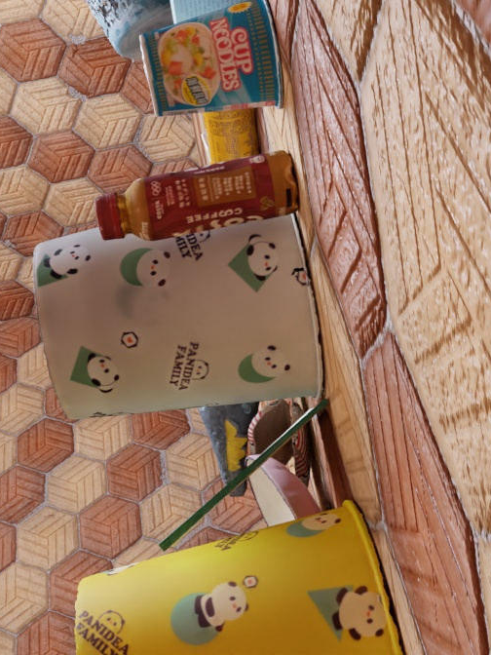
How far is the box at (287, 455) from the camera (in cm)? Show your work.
Edges: (302, 405), (302, 482)
True size ≈ 9.6 cm
Apparent size = 482 - 405 = 77 px
Focal length ≈ 890 px
Depth = focal length * true size / apparent size = 890 * 9.6 / 77 = 111.0 cm
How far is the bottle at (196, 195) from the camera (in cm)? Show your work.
Edges: (96, 219), (296, 179)
True size ≈ 18.0 cm
Apparent size = sqrt((296 - 96)^2 + (219 - 179)^2) = 204 px
Depth = focal length * true size / apparent size = 890 * 18.0 / 204 = 78.5 cm
